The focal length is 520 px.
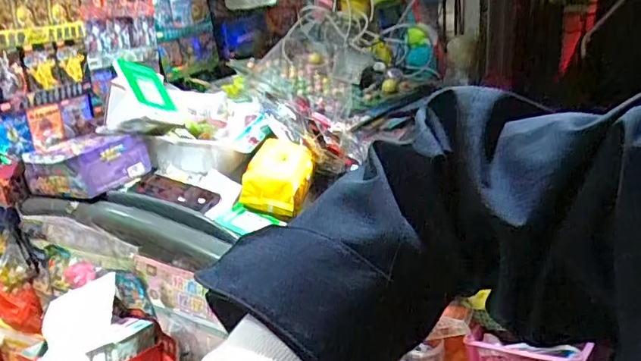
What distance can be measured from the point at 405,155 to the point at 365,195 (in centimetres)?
3.4

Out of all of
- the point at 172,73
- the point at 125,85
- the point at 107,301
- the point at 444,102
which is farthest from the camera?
the point at 172,73

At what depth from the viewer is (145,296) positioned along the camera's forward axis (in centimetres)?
91.9

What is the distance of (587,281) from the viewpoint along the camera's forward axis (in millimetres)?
243

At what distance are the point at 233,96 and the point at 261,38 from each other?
1.738 feet

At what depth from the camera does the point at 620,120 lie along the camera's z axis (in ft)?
0.769

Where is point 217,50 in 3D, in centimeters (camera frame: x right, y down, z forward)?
(-30.1, -38.1, 151.8)

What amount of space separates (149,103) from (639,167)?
993mm

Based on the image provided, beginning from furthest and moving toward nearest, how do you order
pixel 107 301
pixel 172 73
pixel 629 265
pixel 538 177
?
1. pixel 172 73
2. pixel 107 301
3. pixel 538 177
4. pixel 629 265

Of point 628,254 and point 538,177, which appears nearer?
point 628,254

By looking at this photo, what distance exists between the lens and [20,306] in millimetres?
1164

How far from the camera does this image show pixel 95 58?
116.7 centimetres

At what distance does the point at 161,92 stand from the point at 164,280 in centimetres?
43.1

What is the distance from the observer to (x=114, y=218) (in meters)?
0.941

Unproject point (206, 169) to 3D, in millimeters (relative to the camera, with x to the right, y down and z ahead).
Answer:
(-229, -22, 1043)

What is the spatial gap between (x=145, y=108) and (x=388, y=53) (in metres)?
0.985

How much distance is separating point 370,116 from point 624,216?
119.5cm

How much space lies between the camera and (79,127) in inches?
45.33

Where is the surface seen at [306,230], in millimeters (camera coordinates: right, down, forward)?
(-7, 26, 268)

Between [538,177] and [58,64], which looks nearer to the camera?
[538,177]

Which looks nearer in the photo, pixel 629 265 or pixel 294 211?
pixel 629 265

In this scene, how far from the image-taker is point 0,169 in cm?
102.4

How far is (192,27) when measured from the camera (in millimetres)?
1470
